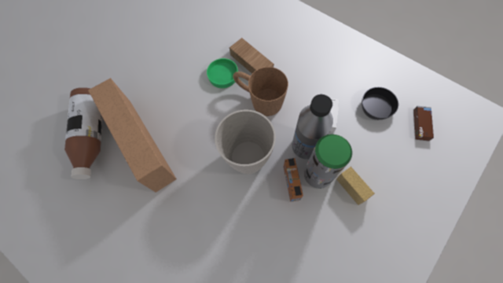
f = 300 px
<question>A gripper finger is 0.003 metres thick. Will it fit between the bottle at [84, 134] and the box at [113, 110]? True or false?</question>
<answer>True</answer>
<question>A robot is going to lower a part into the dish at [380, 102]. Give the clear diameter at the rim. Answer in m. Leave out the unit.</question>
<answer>0.067</answer>
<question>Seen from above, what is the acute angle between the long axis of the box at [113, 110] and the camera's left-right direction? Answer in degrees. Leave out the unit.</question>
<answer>56</answer>
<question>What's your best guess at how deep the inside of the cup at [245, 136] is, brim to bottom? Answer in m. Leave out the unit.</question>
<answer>0.099</answer>
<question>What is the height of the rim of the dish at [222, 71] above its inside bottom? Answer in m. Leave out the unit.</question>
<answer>0.013</answer>
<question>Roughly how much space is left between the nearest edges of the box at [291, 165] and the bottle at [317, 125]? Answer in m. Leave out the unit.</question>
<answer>0.020</answer>
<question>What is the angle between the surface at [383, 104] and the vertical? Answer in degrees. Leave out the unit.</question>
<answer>90</answer>
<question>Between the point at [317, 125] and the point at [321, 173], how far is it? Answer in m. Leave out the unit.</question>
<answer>0.075</answer>
